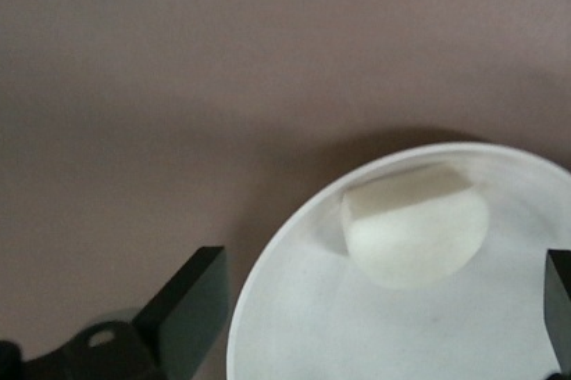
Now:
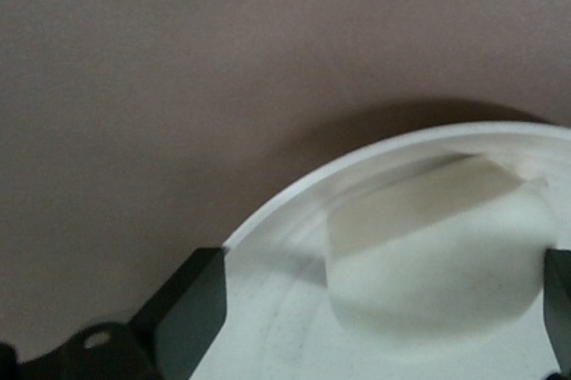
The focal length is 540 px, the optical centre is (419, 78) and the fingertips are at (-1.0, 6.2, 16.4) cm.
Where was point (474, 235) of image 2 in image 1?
[439, 213]
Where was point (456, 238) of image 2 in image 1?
[428, 214]
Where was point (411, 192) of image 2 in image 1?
[401, 183]
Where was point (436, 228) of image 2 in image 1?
[416, 207]
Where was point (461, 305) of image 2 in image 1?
[428, 254]
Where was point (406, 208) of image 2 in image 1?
[398, 193]
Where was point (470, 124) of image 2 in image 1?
[438, 144]
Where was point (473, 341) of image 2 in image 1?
[433, 277]
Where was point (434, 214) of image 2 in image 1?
[415, 198]
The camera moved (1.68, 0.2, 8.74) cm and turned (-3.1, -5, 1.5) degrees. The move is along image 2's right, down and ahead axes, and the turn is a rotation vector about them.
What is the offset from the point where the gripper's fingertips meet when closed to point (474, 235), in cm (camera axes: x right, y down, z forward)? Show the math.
Same point in image 1: (439, 213)
Lens distortion: small
With the camera's turn undone = (439, 213) rotated by (3.1, 5, -1.5) degrees = (489, 182)
Disparity in y = 182 - 235 = -53 px
Pixels from centre = 182 - 78 = 104 px
Depth = (focal length * move down - pixels from centre * move ahead) / disparity = (540 * 0.2 - 104 * 8.74) / (-53) = (108 - 908.96) / (-53) = -800.96 / (-53) = 15.1 cm
Right of the camera = (x - centre x) * depth / focal length = (474 - 419) * 15.1 / 540 = 1.5 cm
Down from the camera = (y - centre y) * depth / focal length = (235 - 78) * 15.1 / 540 = 4.4 cm
Offset = (right, down, depth) - fingertips = (1.5, 4.4, 15.1) - (-1.0, 6.2, 16.4) = (2.5, -1.8, -1.3) cm
Between the fingers? no
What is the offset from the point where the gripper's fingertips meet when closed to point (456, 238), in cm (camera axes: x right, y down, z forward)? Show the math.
Same point in image 1: (428, 214)
Lens distortion: small
With the camera's turn undone = (428, 214) rotated by (3.1, 5, -1.5) degrees = (478, 183)
Disparity in y = 183 - 238 = -55 px
Pixels from centre = 183 - 78 = 105 px
Depth = (focal length * move down - pixels from centre * move ahead) / disparity = (540 * 0.2 - 105 * 8.74) / (-55) = (108 - 917.7) / (-55) = -809.7 / (-55) = 14.7 cm
Right of the camera = (x - centre x) * depth / focal length = (456 - 419) * 14.7 / 540 = 1.0 cm
Down from the camera = (y - centre y) * depth / focal length = (238 - 78) * 14.7 / 540 = 4.4 cm
Offset = (right, down, depth) - fingertips = (1.0, 4.4, 14.7) - (-1.0, 6.2, 16.4) = (2.0, -1.8, -1.7) cm
Between the fingers? no
